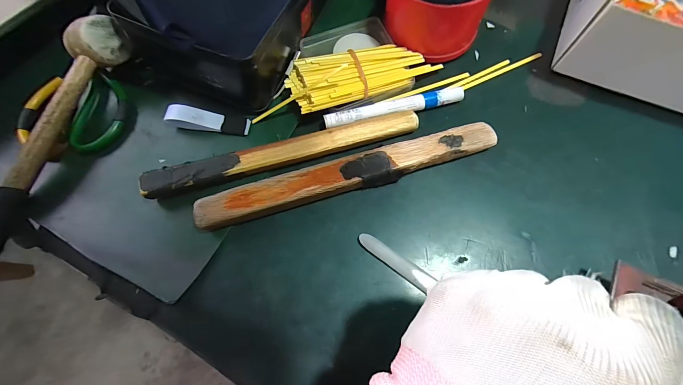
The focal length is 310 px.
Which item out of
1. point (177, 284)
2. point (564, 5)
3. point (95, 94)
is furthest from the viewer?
point (564, 5)

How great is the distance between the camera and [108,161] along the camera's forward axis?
1.008 feet

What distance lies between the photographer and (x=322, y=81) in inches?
11.65

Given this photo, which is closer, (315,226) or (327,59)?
(315,226)

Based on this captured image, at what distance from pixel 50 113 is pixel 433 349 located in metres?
0.378

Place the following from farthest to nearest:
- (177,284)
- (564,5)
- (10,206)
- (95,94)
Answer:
(564,5) → (95,94) → (10,206) → (177,284)

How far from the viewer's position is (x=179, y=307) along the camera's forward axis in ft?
0.808

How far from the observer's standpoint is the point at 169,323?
0.246 meters

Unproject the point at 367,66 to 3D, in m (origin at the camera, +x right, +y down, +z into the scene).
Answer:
(0.026, -0.126, 0.308)

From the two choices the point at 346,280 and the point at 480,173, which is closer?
the point at 346,280

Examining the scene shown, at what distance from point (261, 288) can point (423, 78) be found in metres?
0.266

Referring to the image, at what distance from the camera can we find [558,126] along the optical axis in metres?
0.306

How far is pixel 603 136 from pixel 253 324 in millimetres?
367

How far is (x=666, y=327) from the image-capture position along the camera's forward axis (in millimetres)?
112

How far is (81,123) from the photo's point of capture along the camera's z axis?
314 mm

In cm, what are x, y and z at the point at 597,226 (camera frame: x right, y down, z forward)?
(22.5, 3.0, 27.5)

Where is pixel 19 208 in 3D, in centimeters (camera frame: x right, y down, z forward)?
(-30.2, 1.5, 28.2)

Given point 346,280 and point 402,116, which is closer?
point 346,280

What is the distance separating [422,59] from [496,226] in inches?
7.35

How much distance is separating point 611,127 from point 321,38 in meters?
0.306

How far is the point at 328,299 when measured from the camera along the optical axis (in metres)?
0.256

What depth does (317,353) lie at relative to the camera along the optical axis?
238 mm

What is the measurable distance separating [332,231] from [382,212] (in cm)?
4.9
